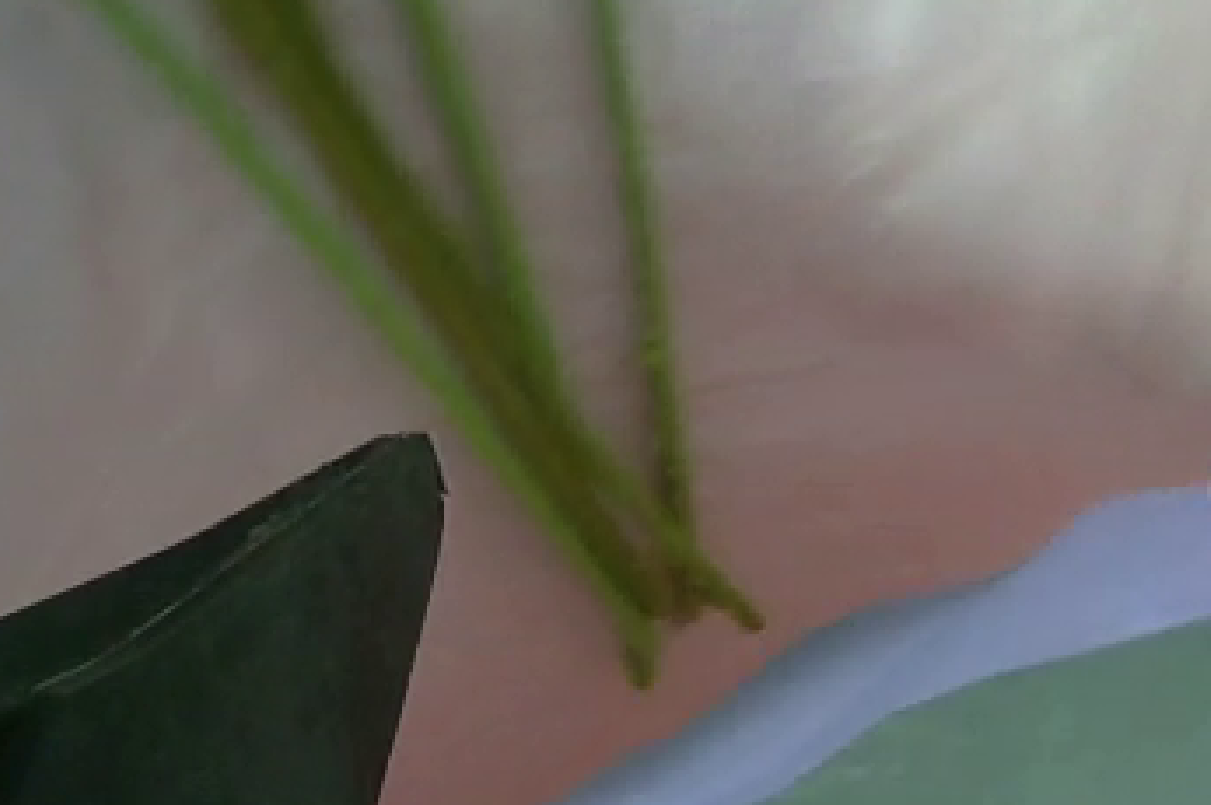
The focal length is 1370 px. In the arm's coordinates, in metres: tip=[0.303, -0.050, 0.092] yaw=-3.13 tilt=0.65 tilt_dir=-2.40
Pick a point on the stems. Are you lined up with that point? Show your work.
Stems: at (393, 201)
Where the gripper would land if lowered vertically: (582, 231)
Error right in the picture: about -0.028 m
Error up in the picture: about 0.011 m
Picture right, in the arm's axes = (cos(yaw), sin(yaw)) = (cos(-3.13), sin(-3.13)) = (-1.000, -0.012)
Picture up, in the arm's axes = (-sin(yaw), cos(yaw)) = (0.012, -1.000)
Move = error right * picture right + error up * picture up = -0.028 * (-1.000, -0.012) + 0.011 * (0.012, -1.000) = (0.028, -0.011) m
Goal = tip + move = (0.303, -0.050) + (0.028, -0.011) = (0.331, -0.061) m
Length of the move = sqrt(0.028^2 + (-0.011)^2) = 0.030 m
Lined up (within 0.02 m)? 0.030 >= 0.02, so no
